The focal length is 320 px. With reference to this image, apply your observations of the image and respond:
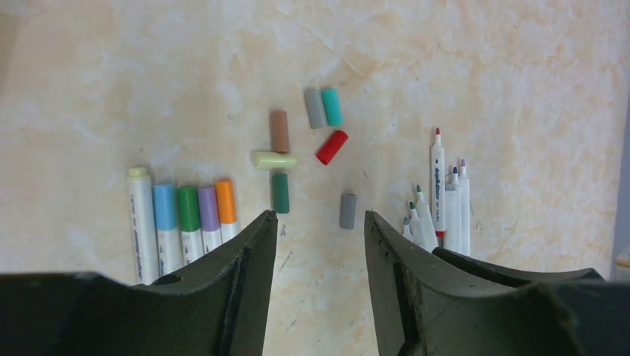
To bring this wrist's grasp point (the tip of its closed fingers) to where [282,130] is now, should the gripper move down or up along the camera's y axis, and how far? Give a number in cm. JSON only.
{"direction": "up", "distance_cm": 5.6}

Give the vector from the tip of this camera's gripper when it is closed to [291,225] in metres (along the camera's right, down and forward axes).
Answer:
(-0.024, 0.020, 0.115)

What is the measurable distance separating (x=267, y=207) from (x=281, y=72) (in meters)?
0.11

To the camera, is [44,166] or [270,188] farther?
[270,188]

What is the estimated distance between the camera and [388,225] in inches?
4.92

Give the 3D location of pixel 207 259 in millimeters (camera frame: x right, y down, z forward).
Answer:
(-32, 23, 90)

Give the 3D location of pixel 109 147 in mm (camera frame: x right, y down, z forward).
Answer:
(-134, -20, 202)

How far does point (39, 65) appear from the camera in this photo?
0.18m

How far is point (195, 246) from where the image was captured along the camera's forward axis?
21.9 centimetres

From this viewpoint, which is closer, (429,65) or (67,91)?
(67,91)

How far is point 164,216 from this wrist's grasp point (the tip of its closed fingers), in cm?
11.9

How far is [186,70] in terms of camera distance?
21.9 cm

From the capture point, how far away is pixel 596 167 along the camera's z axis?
0.49 m

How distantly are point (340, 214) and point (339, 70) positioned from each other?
0.410ft

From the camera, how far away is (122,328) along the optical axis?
0.04 m

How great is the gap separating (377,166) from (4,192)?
10.33 inches

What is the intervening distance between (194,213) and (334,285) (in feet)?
0.46

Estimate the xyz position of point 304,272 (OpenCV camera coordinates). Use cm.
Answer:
(-1.3, 8.0, 27.2)

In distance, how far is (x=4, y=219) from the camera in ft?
0.59

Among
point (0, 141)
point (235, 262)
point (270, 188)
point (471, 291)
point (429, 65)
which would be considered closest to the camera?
point (471, 291)

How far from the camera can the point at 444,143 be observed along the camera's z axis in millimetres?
338

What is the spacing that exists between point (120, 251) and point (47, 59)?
0.404 ft

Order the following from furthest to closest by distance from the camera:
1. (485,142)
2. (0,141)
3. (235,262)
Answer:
(485,142)
(0,141)
(235,262)

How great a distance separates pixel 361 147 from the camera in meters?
0.29

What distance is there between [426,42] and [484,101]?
0.10 meters

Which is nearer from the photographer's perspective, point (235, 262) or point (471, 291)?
point (471, 291)

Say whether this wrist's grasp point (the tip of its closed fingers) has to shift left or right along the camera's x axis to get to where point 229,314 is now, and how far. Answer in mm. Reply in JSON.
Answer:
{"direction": "left", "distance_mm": 20}
